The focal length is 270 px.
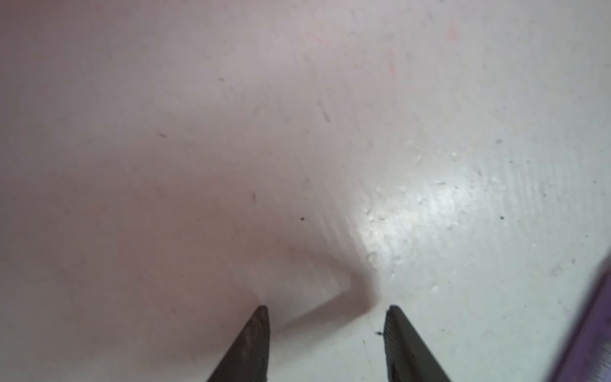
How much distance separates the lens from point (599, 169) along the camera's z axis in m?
0.098

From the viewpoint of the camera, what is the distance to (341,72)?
82 millimetres

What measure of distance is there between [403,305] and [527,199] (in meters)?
0.061

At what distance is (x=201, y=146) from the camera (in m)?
0.086

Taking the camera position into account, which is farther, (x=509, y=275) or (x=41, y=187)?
(x=509, y=275)

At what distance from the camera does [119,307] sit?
9.9 centimetres

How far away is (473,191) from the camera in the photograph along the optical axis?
0.316ft

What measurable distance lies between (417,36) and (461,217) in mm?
62

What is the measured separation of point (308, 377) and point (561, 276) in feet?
0.372

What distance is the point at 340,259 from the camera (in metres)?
0.101

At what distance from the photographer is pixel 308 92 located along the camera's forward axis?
0.083 metres

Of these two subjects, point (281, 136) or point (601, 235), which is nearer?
point (281, 136)

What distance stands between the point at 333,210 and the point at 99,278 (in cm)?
7.8

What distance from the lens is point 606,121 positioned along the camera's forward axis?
93 mm

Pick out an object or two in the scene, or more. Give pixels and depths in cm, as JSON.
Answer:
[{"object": "purple pen", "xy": [594, 348], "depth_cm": 11.7}]

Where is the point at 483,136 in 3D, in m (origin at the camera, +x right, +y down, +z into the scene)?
(0.063, -0.018, 0.091)

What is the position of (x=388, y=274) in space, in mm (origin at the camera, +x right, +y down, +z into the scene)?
(32, 29, 104)
